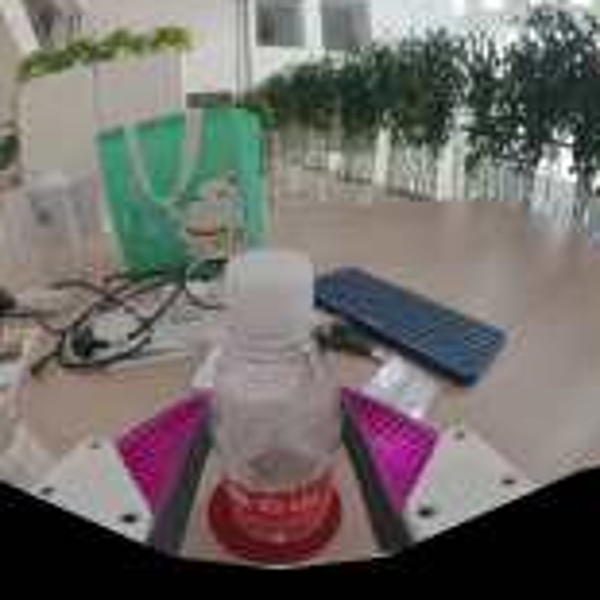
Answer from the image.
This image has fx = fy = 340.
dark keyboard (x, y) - 412,319
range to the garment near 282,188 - garment not found
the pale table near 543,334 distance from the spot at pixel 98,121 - 113.4 in
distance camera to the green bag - 17.9 in
